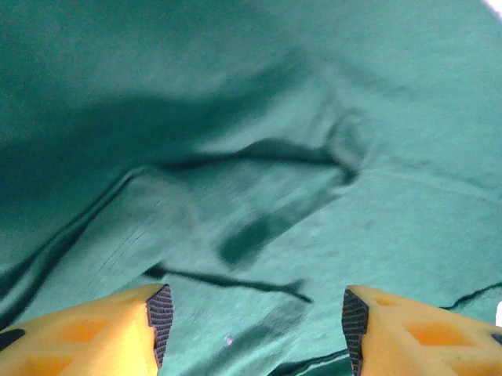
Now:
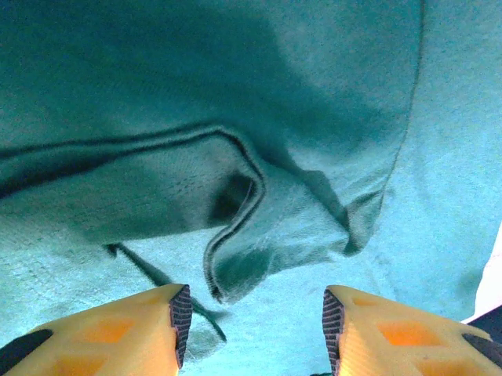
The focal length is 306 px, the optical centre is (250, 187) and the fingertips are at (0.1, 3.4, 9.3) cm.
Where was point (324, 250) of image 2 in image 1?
[324, 191]
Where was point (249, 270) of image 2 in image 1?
[250, 241]
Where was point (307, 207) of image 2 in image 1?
[265, 173]
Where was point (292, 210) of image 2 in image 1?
[244, 184]
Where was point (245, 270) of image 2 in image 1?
[246, 243]
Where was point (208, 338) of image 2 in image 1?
[295, 306]
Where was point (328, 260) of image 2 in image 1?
[336, 197]
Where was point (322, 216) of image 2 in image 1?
[290, 170]
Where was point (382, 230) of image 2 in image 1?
[383, 142]
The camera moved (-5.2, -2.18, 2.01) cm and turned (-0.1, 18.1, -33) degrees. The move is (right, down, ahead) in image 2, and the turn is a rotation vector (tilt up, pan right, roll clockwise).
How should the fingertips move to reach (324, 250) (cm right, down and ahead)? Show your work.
Match in image 1: (324, 191)
Lens distortion: small
Without the rotation = (324, 191) rotated by (0.1, -18.1, 33) degrees = (217, 202)
Shift in x = 217 - 324 = -107 px
Pixels from centre = 217 - 250 = -33 px
Depth = (focal length * move right - pixels from centre * move ahead) / shift = (306 * (-5.2) - (-33) * 2.01) / (-107) = (-1591.2 - (-66.33)) / (-107) = -1524.87 / (-107) = 14.3 cm
Right of the camera = (x - centre x) * depth / focal length = (324 - 250) * 14.3 / 306 = 3.5 cm
Down from the camera = (y - centre y) * depth / focal length = (250 - 187) * 14.3 / 306 = 2.9 cm
Offset = (right, down, depth) - fingertips = (3.5, 2.9, 14.3) - (0.1, 3.4, 9.3) = (3.4, -0.5, 5.0) cm
Between the fingers? no
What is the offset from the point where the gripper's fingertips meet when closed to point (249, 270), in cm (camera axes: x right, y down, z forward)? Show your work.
Match in image 1: (250, 241)
Lens distortion: small
Without the rotation = (250, 241) rotated by (0.1, -18.1, 33) degrees = (123, 206)
Shift in x = 123 - 249 = -126 px
Pixels from centre = 123 - 250 = -127 px
Depth = (focal length * move right - pixels from centre * move ahead) / shift = (306 * (-5.2) - (-127) * 2.01) / (-126) = (-1591.2 - (-255.27)) / (-126) = -1335.93 / (-126) = 10.6 cm
Right of the camera = (x - centre x) * depth / focal length = (249 - 250) * 10.6 / 306 = 0.0 cm
Down from the camera = (y - centre y) * depth / focal length = (270 - 187) * 10.6 / 306 = 2.9 cm
Offset = (right, down, depth) - fingertips = (0.0, 2.9, 10.6) - (0.1, 3.4, 9.3) = (-0.1, -0.5, 1.3) cm
Between the fingers? maybe
